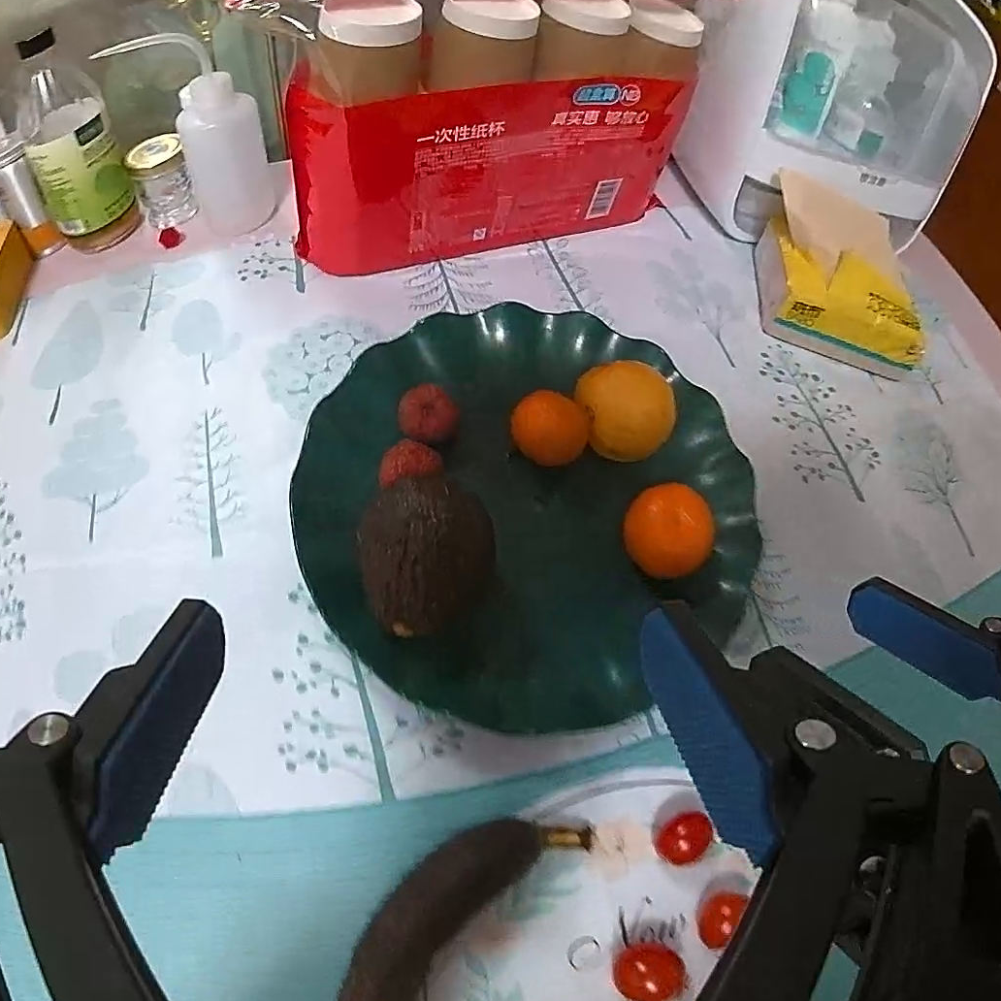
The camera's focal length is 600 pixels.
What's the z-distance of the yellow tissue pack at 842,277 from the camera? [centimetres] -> 33.1
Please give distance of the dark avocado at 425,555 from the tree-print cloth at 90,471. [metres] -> 0.219
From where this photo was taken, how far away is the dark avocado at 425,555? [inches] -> 9.3
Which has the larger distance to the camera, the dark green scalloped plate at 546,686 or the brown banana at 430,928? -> dark green scalloped plate
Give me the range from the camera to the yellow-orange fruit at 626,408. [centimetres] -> 29.0
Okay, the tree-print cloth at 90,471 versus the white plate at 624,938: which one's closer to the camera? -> white plate
